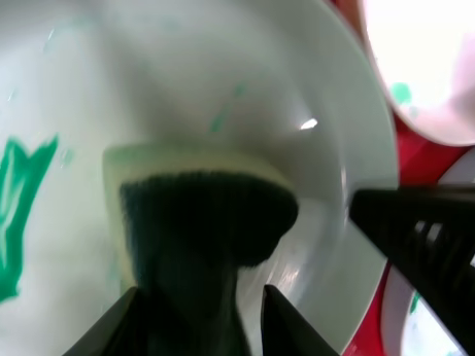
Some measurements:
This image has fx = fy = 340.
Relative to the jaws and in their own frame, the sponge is 0.0 inches right, 0.9 inches up and 0.7 inches forward.
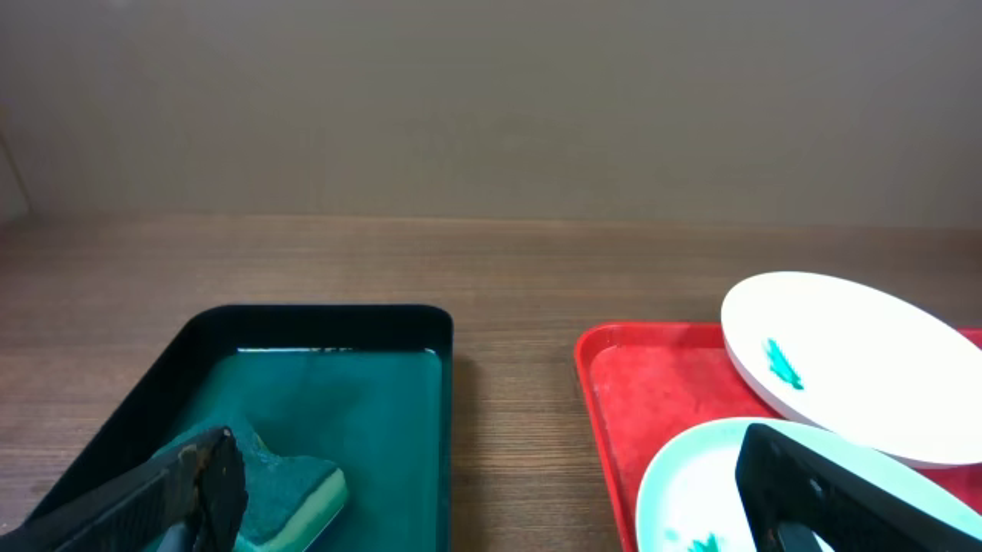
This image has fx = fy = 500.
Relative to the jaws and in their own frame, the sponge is 3.8 inches left, 5.0 inches down and 4.1 inches forward.
